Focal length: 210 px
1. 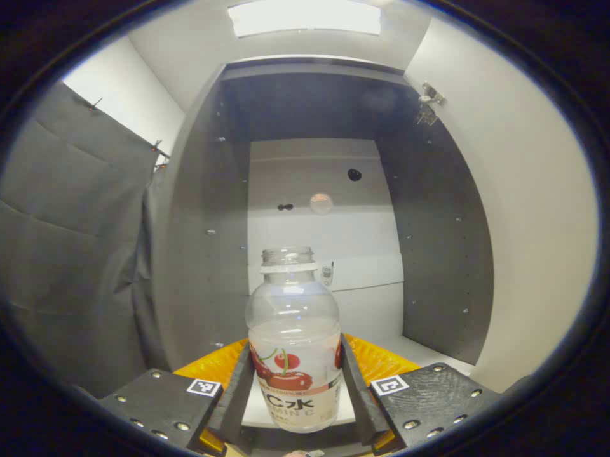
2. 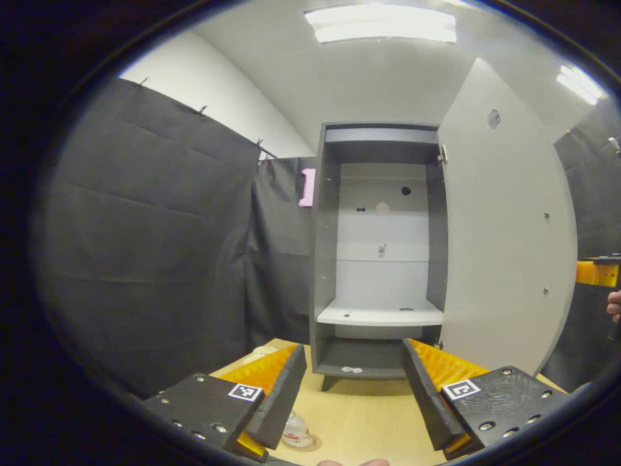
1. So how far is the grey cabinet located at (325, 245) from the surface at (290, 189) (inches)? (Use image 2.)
35.7 inches
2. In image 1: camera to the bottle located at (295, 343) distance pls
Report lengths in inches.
3.8 inches
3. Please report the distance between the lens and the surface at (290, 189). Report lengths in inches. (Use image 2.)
57.0 inches
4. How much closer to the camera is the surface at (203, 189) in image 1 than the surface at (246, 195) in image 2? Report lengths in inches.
47.7 inches
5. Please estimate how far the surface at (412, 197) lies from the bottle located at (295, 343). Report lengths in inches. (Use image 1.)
17.0 inches
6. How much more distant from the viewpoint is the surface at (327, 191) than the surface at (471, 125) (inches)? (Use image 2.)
14.4 inches
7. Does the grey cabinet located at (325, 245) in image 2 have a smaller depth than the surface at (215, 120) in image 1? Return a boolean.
False
